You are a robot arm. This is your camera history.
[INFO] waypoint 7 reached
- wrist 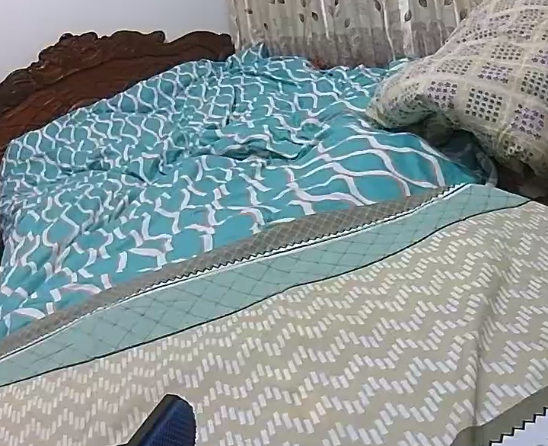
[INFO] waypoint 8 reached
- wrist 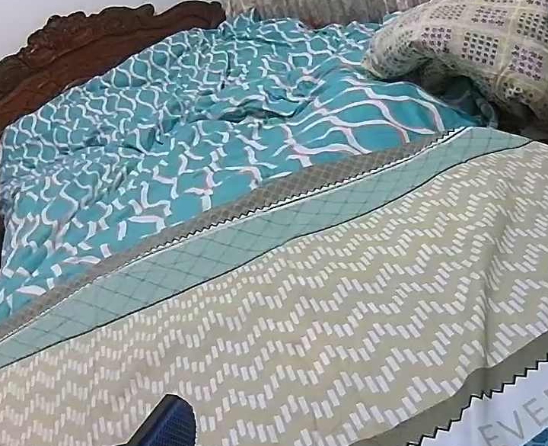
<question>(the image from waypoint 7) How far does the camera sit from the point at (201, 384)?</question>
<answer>Somewhere near 40.9 centimetres.</answer>
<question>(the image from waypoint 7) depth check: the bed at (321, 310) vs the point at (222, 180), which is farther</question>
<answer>Looks like the point at (222, 180).</answer>
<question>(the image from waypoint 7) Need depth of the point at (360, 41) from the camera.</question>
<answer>I'd say 173.9 centimetres.</answer>
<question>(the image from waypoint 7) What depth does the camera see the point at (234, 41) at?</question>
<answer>Estimated at 243.5 centimetres.</answer>
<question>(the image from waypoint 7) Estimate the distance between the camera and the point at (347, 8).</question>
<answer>That's 170.8 centimetres.</answer>
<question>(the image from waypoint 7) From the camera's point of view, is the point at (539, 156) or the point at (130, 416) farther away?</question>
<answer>The point at (539, 156) is the more distant one.</answer>
